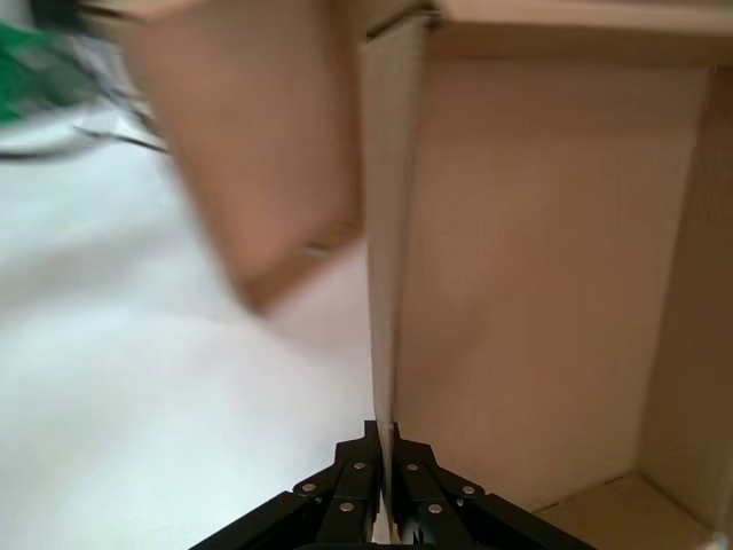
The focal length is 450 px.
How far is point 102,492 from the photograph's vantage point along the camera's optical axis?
0.299m

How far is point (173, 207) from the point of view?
0.533 m

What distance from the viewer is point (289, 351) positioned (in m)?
0.388

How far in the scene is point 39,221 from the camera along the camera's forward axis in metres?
0.514

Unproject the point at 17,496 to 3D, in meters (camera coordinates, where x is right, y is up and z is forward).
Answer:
(-0.234, -0.146, 0.296)

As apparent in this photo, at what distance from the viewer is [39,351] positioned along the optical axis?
38.1cm

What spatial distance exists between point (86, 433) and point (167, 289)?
6.02 inches

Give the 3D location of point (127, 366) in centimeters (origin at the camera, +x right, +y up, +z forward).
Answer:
(-20.1, -7.4, 37.2)

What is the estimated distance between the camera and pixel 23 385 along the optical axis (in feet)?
1.167

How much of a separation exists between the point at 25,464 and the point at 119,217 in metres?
0.295

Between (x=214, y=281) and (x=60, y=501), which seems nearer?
(x=60, y=501)

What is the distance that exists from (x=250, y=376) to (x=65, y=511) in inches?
5.77

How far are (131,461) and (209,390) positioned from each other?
72mm

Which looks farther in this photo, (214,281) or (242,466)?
(214,281)

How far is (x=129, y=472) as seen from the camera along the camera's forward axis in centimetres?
30.9

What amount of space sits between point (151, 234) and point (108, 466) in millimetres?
268

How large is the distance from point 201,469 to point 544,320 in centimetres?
25.3

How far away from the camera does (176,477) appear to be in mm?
308

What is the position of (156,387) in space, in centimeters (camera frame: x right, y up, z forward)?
(-17.0, -8.8, 35.8)

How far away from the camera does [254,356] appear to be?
0.383m

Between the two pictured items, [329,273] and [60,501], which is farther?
[329,273]
